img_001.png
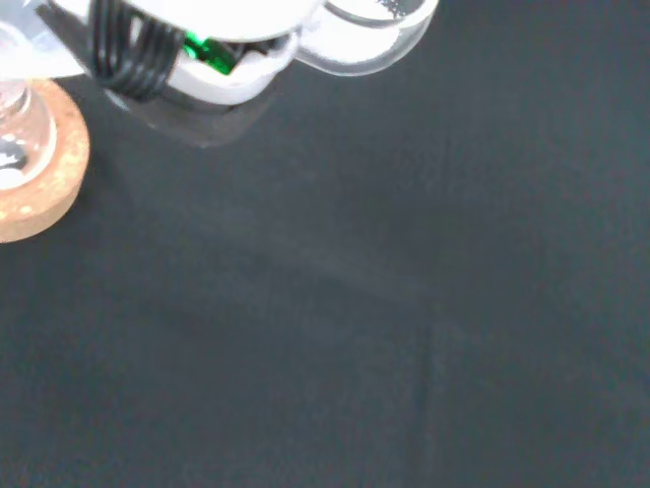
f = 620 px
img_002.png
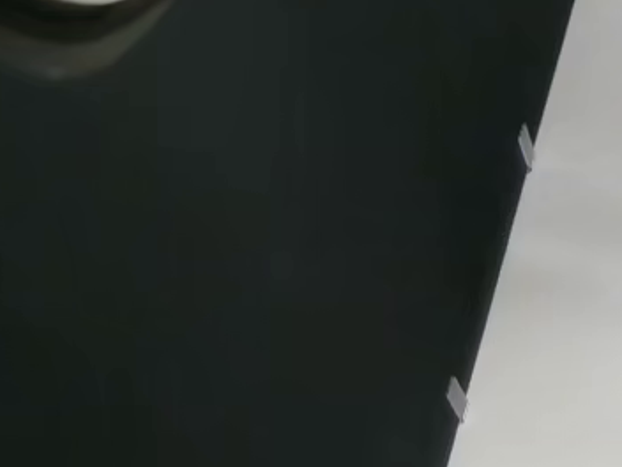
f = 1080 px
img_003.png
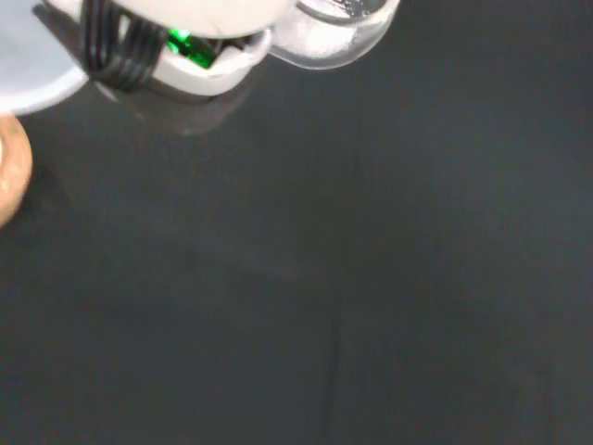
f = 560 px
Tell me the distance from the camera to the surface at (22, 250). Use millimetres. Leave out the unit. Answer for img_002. 417
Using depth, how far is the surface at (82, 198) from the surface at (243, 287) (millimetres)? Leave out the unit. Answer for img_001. 93
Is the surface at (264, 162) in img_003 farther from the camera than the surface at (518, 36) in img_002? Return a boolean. False
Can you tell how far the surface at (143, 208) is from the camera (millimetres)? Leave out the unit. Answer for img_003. 350
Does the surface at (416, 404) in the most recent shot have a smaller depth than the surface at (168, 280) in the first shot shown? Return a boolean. False
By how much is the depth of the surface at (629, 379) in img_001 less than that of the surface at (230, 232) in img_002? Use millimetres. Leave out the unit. 91
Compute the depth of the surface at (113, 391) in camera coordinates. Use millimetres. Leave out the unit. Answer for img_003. 305
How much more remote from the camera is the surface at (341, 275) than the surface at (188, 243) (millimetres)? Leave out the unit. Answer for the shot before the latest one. 149
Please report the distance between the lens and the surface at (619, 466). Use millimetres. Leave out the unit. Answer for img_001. 427
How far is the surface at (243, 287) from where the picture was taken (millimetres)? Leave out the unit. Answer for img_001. 338
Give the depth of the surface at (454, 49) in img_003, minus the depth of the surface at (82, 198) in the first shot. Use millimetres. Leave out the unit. 285
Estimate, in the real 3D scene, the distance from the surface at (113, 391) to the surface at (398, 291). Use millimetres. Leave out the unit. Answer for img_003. 225
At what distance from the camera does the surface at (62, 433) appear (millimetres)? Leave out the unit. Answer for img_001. 276
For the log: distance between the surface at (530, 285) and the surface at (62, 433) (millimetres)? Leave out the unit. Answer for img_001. 314
